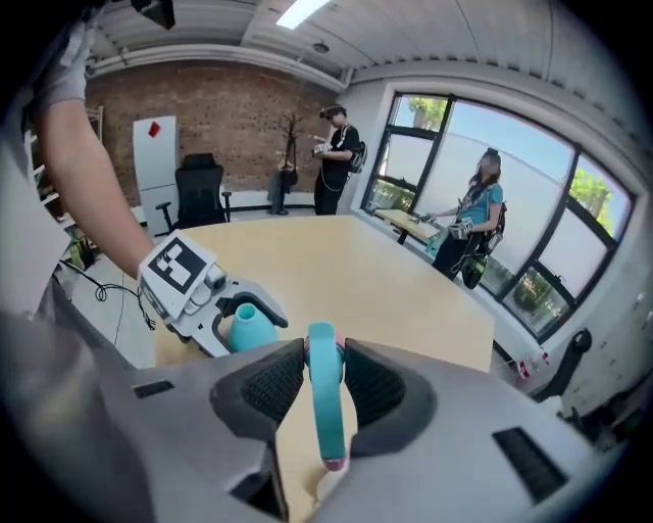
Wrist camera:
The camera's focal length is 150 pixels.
Taking depth into account, the bottle at (248,326) and point (404,237) are 1.74 meters apart.
Depth-wise, of point (319,131) and the bottle at (248,326), the nearer is the bottle at (248,326).
Looking through the camera, point (453,327) is about 0.40 meters away.
The range from the camera to point (343,203) is 2.78 meters.
Looking through the camera, point (305,243) is about 0.61 meters away.
